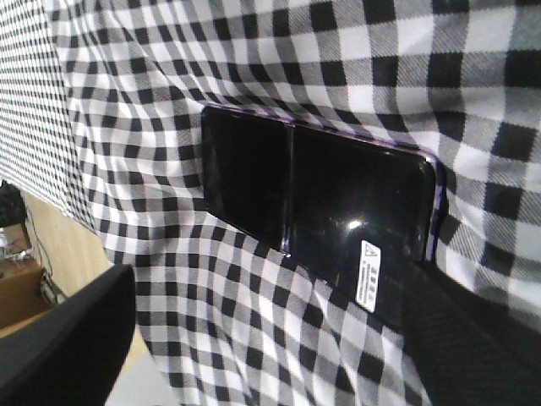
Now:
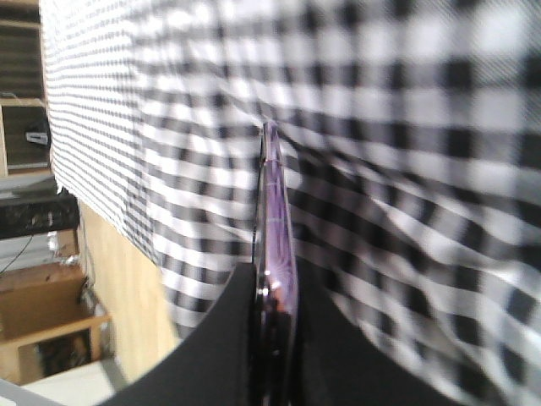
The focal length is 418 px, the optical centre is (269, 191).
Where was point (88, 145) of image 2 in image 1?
[21, 132]
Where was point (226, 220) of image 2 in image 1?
[159, 179]
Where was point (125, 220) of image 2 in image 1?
[68, 201]
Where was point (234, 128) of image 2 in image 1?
[151, 90]
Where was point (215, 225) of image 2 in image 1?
[148, 185]
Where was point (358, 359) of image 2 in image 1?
on the gripper
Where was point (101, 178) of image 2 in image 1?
[37, 162]
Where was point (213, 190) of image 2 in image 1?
[140, 153]
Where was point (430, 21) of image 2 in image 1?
out of view
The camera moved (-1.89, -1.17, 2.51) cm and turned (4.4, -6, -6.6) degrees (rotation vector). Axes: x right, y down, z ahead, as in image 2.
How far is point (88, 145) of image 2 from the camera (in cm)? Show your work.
Same point in image 1: (21, 132)
Lens distortion: small
Corrected for the turn = (21, 132) rotated by (-4.4, 6, 6.6) degrees = (85, 143)
Shift in x = 85 - 88 = -3 px, too small to triangulate
Depth ~ 85.3 cm
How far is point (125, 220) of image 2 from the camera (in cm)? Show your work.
Same point in image 1: (68, 201)
Lens distortion: small
Corrected for the turn = (68, 201) rotated by (-4.4, 6, 6.6) degrees = (117, 212)
Shift in x = 117 - 125 = -8 px, too small to triangulate
Depth ~ 71.0 cm
